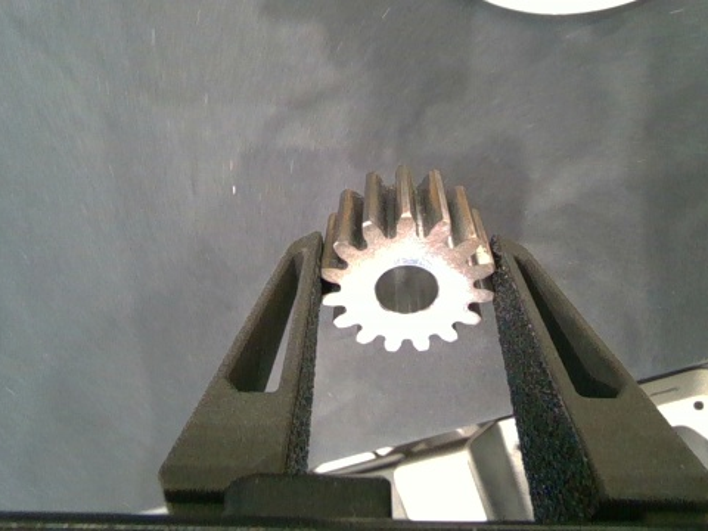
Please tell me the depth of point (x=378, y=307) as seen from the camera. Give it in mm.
Approximately 115 millimetres
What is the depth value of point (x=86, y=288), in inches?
Approximately 8.0 inches
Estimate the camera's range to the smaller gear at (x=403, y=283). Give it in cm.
Approximately 11.6 centimetres
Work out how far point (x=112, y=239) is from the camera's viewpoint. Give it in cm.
Approximately 19.0 centimetres
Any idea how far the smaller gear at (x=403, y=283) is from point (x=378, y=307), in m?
Approximately 0.008 metres
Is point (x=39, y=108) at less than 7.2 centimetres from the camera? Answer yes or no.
No
